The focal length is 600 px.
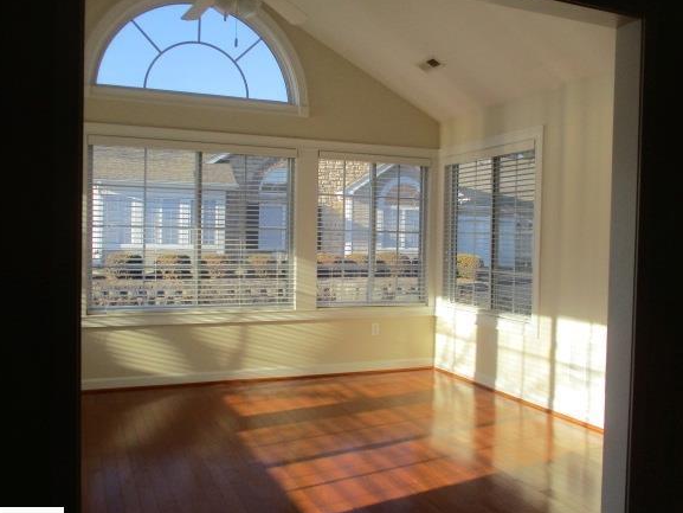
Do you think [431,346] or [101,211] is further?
[431,346]

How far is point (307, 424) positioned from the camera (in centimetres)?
417

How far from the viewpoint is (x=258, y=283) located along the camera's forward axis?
538 centimetres

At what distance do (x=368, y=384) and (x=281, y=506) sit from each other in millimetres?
2551

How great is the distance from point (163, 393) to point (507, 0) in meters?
4.01

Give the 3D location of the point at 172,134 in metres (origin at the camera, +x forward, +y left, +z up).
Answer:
(4.99, 1.42, 1.02)

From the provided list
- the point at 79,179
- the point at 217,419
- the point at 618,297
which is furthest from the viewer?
the point at 217,419

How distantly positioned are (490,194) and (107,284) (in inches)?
132

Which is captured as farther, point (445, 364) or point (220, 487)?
point (445, 364)

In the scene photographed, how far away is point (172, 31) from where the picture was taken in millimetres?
4999

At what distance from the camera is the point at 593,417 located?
4223 mm

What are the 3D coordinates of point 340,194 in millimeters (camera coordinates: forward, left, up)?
(5643, 12, 582)

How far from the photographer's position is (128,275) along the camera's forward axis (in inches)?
195

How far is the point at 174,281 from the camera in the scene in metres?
5.11

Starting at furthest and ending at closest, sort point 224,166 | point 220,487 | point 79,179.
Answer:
point 224,166, point 220,487, point 79,179

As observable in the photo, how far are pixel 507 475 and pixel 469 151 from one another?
311 cm

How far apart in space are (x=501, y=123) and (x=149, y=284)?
3.30m

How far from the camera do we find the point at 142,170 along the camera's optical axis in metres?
4.94

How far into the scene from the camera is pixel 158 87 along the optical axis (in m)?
4.97

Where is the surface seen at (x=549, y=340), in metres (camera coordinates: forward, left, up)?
(4.63, -1.61, -0.65)

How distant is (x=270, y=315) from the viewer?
537cm

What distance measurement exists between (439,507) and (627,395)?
3.75ft

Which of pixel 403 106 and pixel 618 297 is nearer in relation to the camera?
pixel 618 297
